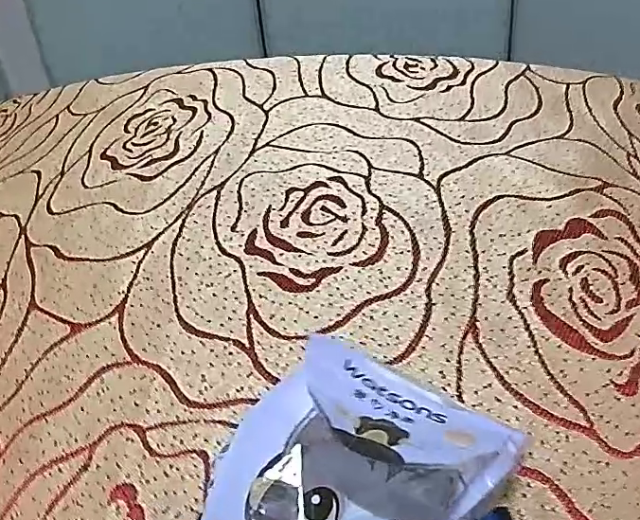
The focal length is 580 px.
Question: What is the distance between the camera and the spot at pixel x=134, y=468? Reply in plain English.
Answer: The camera is 14 centimetres from the spot at pixel x=134, y=468.

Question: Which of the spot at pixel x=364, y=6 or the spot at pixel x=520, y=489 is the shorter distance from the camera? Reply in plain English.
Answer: The spot at pixel x=520, y=489 is nearer.

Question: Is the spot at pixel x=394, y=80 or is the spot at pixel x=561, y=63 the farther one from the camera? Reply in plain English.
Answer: I think the spot at pixel x=561, y=63.

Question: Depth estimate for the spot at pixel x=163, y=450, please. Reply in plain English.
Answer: 14 centimetres or so.

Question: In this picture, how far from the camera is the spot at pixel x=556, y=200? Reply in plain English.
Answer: 20 centimetres from the camera.

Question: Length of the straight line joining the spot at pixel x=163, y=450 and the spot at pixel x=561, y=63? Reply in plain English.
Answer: 86 centimetres

